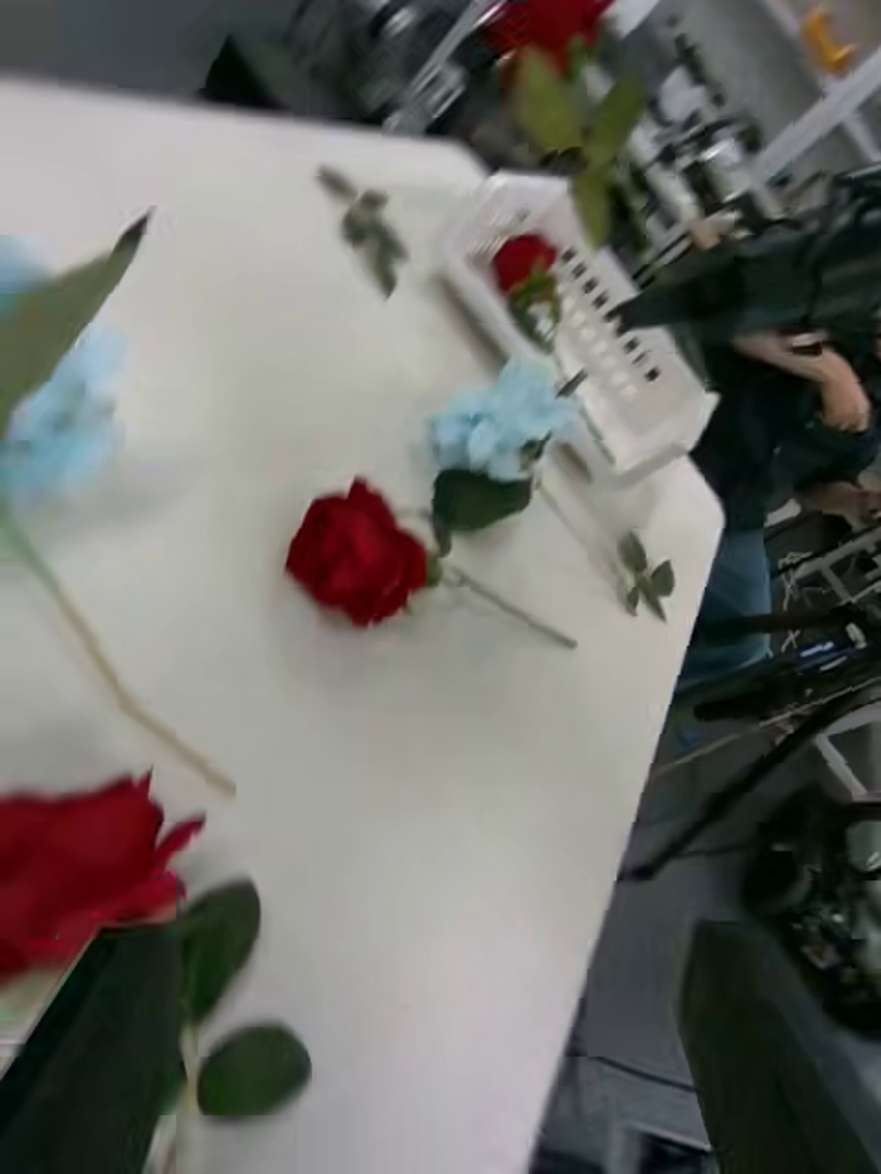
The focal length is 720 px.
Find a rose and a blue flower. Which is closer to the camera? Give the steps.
Rose: pixel (353, 553), depth ~ 43.3 cm
Blue flower: pixel (494, 433), depth ~ 60.6 cm
Depths: 43.3 < 60.6
Closer to the camera: rose
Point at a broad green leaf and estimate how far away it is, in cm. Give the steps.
Position in the image: (261, 1070)
Edge pixels: (200, 1071), (311, 1071)
Span in pixels = 311 - 200 = 111 px
True span ~ 4.9 cm
Distance from the camera = focal length * true span / span in pixels = 720 * 4.9 / 111 = 31.8 cm
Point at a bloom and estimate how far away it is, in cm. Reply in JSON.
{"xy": [59, 874], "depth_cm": 26.4}
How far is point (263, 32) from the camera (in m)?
2.188
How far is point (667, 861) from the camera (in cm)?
181.8
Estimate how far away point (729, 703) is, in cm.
138.8
